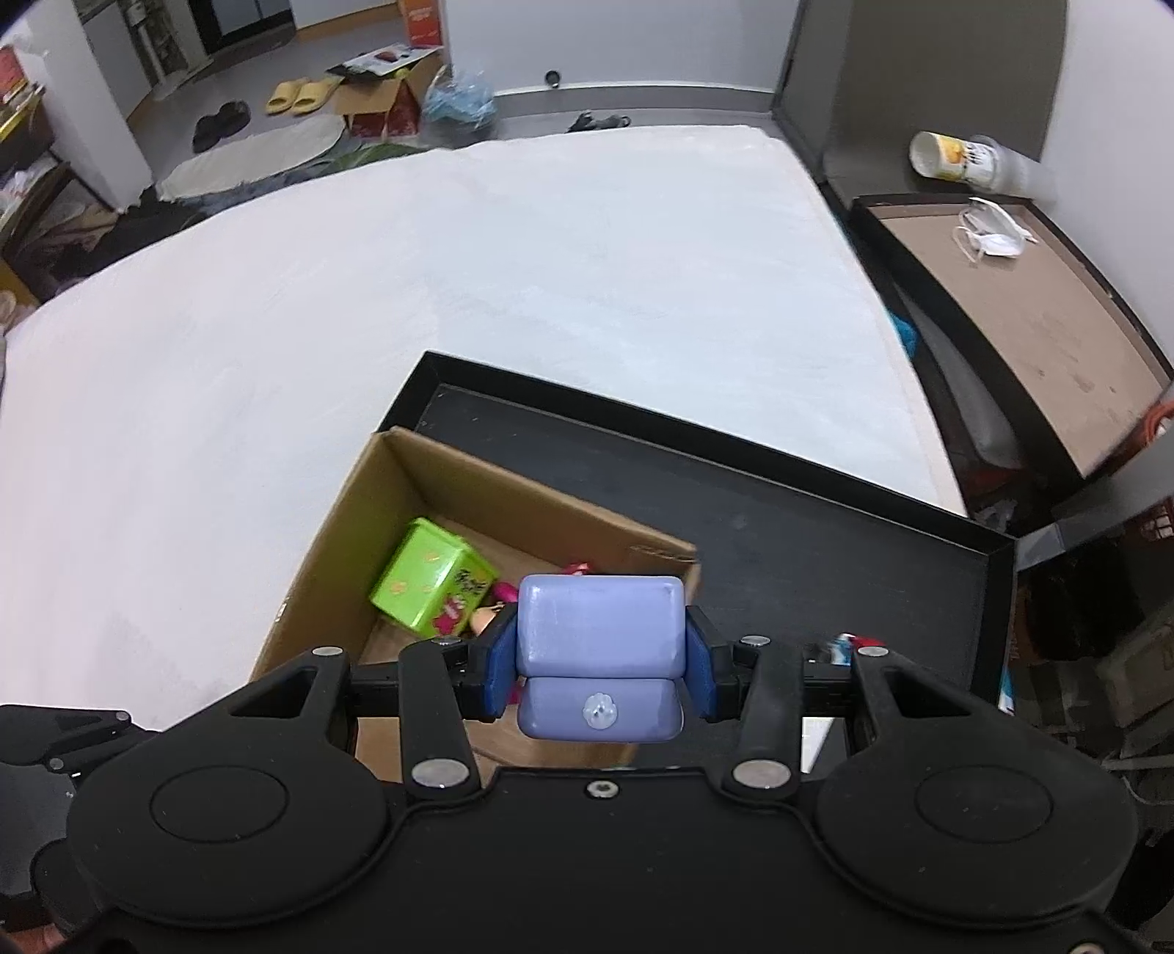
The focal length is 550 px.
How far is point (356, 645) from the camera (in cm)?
27.2
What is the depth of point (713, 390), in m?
0.365
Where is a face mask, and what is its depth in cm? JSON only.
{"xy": [990, 231], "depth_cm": 48.8}
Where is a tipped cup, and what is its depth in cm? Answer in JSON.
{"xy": [962, 158], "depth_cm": 47.2}
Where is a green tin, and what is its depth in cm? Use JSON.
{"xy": [430, 579], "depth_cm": 25.0}
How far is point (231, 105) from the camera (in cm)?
122.1
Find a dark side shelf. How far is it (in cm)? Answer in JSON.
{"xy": [1028, 330], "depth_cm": 43.7}
